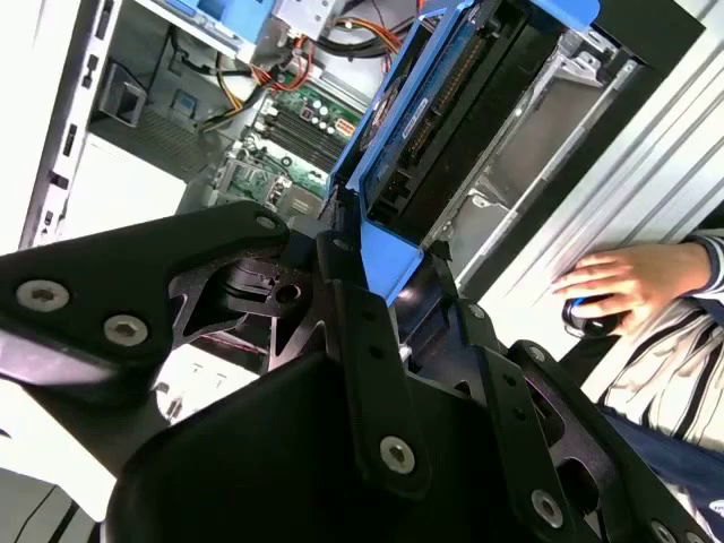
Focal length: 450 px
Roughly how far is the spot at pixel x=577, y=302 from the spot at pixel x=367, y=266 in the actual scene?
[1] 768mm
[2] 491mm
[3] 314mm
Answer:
2
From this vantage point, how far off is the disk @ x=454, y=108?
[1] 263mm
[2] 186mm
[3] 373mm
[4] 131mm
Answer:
4
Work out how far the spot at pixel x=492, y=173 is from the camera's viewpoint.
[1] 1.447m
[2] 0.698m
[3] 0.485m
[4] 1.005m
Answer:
3
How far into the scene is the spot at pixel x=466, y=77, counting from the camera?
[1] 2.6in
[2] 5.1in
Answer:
2
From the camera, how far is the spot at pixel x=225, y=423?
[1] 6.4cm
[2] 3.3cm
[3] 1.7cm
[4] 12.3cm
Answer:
1
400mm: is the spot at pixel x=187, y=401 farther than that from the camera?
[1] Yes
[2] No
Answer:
1
